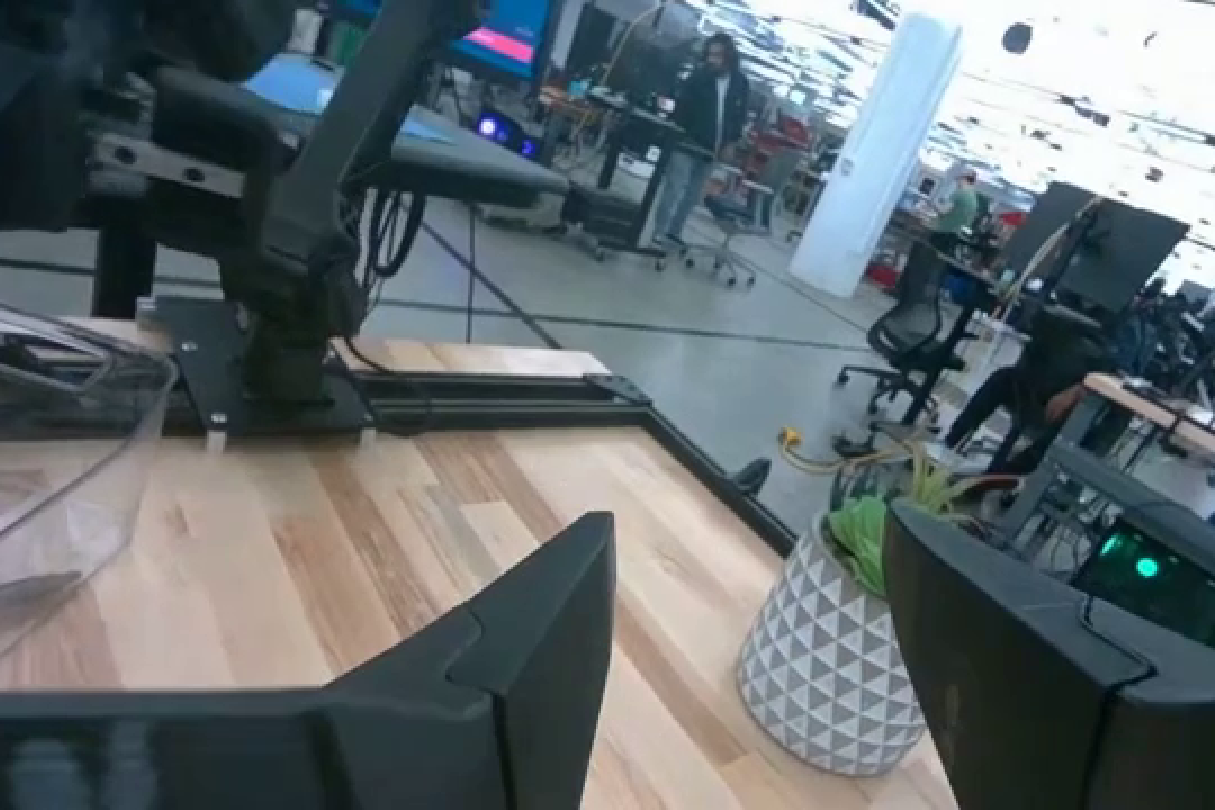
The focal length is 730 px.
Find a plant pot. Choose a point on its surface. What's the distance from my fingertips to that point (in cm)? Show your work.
Where the fingertips would meet: at (753, 531), depth ≈ 10.9 cm
Plant pot: at (826, 689), depth ≈ 44.2 cm
Ahead = object depth − fingertip depth = 44.2 − 10.9 = 33.3 cm
Right of the fingertips ≈ 7.7 cm
Down from the fingertips ≈ 15.3 cm
Straight-line distance = √(ahead² + right² + down²) = √(33.3² + 7.7² + 15.3²) = 37.4 cm
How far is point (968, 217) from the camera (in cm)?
541.2
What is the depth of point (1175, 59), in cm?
466.6
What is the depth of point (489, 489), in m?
0.604
